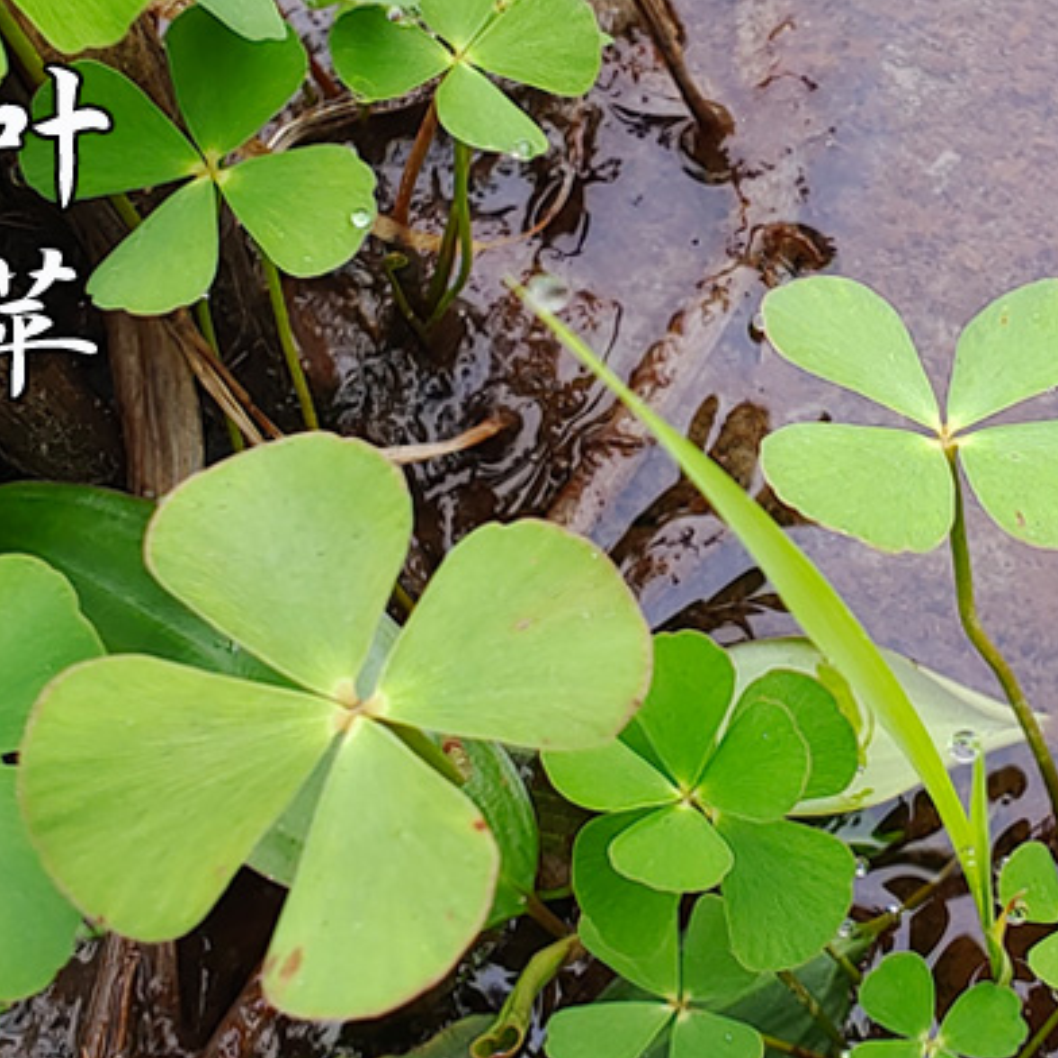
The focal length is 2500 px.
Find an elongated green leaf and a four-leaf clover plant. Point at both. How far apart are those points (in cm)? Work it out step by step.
Elongated green leaf: at (813, 611), depth ≈ 18.6 cm
Four-leaf clover plant: at (325, 719), depth ≈ 17.6 cm
Offset in the image plane ≈ 3.5 cm
Depth offset = 18.6 - 17.6 = 1.0 cm
Distance = sqrt(offset in the image plane^2 + depth offset^2) = sqrt(3.5^2 + 1.0^2) = 3.6 cm
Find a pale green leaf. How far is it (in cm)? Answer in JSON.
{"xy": [1029, 349], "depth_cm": 21.1}
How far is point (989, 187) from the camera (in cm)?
26.9
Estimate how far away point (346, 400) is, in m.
0.262
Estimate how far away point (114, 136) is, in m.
0.219
